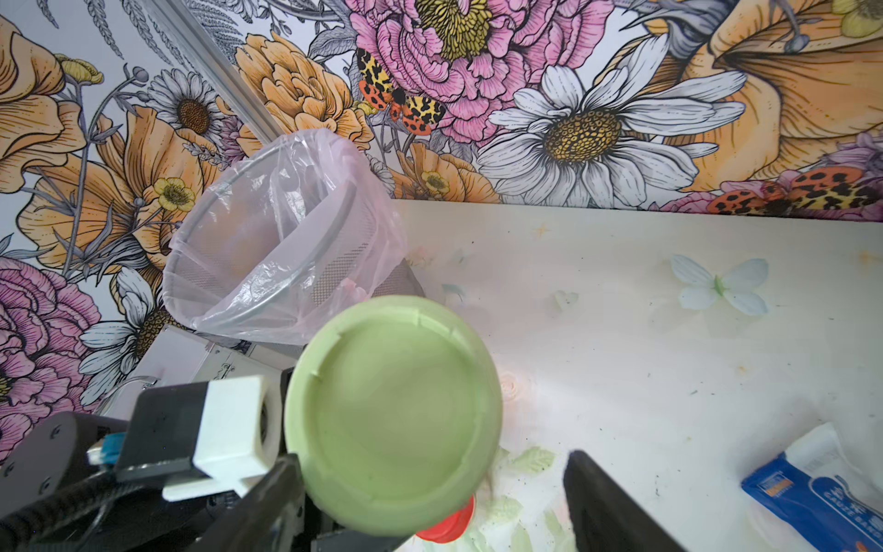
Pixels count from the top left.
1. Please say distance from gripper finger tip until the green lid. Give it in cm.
3.1 centimetres
